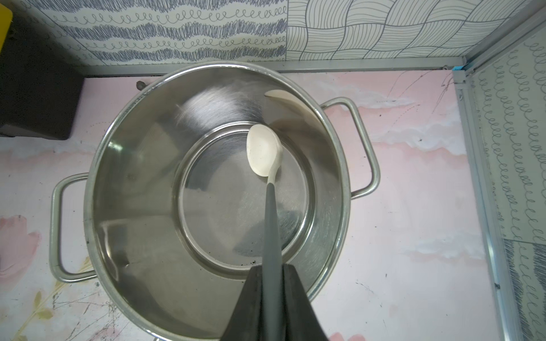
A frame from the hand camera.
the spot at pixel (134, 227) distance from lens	237 millimeters
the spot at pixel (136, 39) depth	370 millimeters
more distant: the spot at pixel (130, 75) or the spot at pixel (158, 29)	the spot at pixel (130, 75)
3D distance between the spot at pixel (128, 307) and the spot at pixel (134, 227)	89 millimeters
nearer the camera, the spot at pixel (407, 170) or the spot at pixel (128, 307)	the spot at pixel (128, 307)
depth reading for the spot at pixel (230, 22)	336 millimeters
